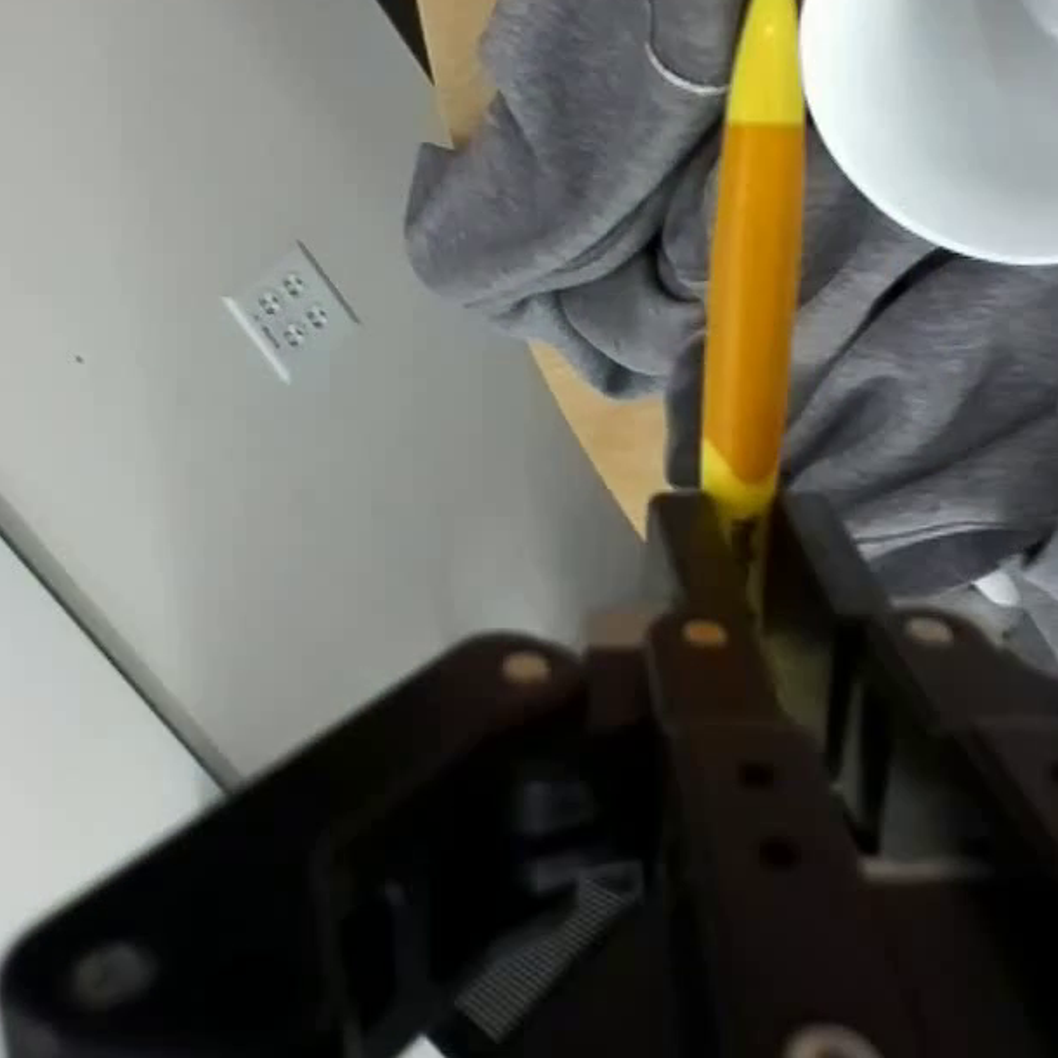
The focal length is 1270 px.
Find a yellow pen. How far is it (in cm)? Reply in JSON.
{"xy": [762, 144], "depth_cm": 15.8}
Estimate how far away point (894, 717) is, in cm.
11.9
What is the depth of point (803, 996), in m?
0.073
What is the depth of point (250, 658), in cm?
148.2
